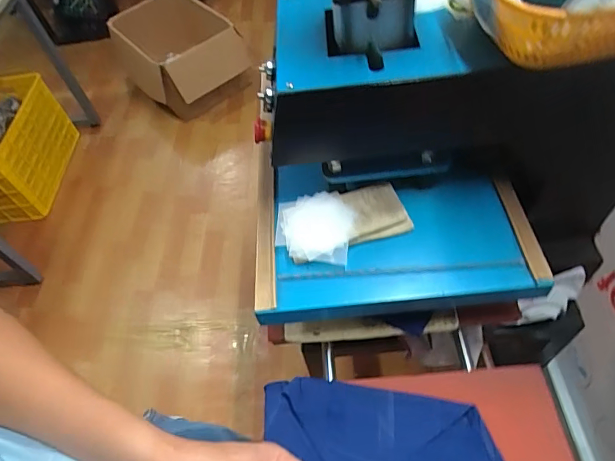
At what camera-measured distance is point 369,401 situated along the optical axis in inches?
23.89

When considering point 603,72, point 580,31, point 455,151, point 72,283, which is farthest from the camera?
point 72,283

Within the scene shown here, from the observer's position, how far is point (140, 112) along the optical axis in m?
2.33

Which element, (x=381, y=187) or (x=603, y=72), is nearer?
(x=603, y=72)

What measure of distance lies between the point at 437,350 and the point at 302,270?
0.37m

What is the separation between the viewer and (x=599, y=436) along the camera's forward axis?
102.2 cm

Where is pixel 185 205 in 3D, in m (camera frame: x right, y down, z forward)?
(-0.535, -0.111, 1.903)

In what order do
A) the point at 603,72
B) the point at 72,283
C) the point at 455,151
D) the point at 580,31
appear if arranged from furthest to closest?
the point at 72,283 > the point at 455,151 > the point at 603,72 > the point at 580,31

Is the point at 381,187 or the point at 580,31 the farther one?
the point at 381,187

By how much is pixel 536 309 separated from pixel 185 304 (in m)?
1.20

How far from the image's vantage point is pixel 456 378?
0.63 metres

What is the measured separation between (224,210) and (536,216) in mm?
1440

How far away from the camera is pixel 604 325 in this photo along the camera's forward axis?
3.344 ft

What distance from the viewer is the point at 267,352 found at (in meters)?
1.45

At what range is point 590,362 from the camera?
1054 millimetres

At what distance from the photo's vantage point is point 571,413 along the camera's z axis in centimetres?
107.9

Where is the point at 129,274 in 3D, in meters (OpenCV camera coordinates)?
(-0.728, 0.182, 1.776)

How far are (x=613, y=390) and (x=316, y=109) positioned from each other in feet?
3.32

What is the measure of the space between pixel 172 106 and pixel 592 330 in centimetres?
201.3

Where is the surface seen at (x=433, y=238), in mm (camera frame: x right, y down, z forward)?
(187, 12, 635)

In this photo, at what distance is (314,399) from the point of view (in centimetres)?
61.5

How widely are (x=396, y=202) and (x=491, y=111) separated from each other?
7.03 inches

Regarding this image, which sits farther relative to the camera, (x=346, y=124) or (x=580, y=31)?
(x=346, y=124)
